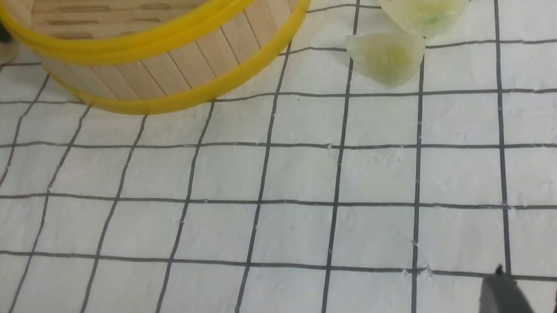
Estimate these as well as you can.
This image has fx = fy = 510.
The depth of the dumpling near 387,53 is 33.2 centimeters.
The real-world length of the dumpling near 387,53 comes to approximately 4.8 centimeters.
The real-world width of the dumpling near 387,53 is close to 3.3 centimeters.
